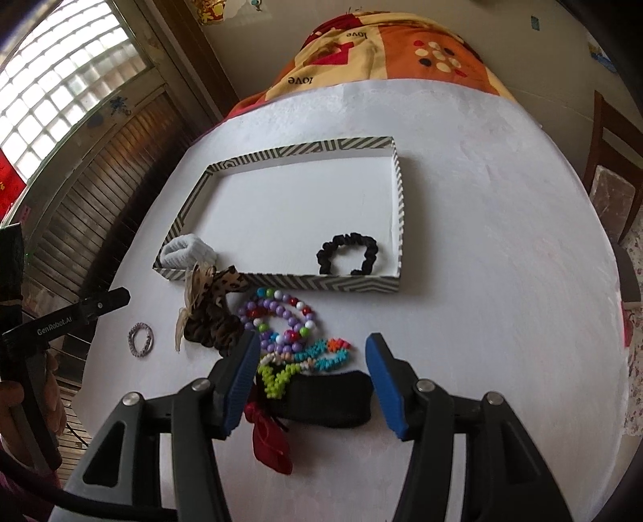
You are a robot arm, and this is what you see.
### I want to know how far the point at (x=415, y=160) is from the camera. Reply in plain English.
Maybe 12.3 inches.

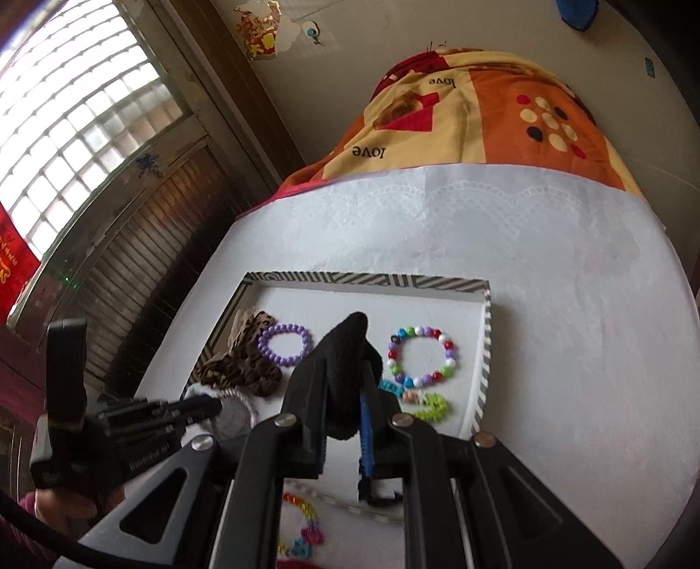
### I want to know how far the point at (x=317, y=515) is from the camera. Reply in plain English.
Maybe 7.5 inches.

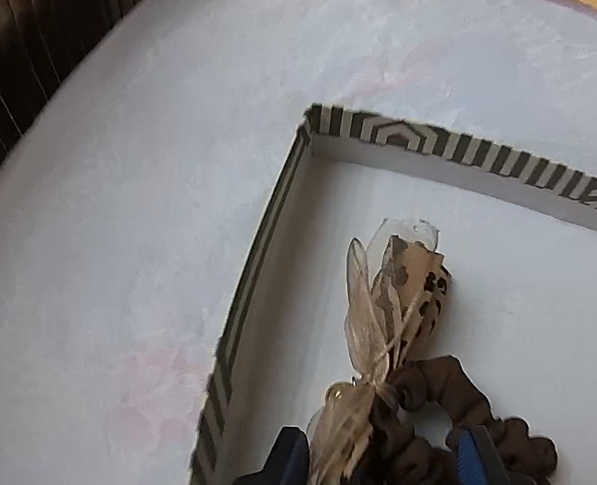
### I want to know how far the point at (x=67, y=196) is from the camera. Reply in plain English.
Maybe 8.5 inches.

